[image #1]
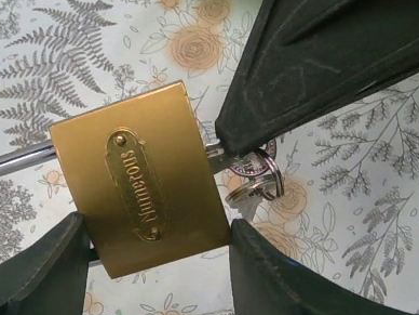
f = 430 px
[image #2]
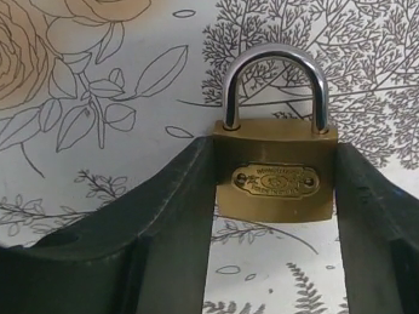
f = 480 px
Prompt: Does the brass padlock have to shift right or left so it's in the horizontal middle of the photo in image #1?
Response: right

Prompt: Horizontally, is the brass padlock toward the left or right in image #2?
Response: right

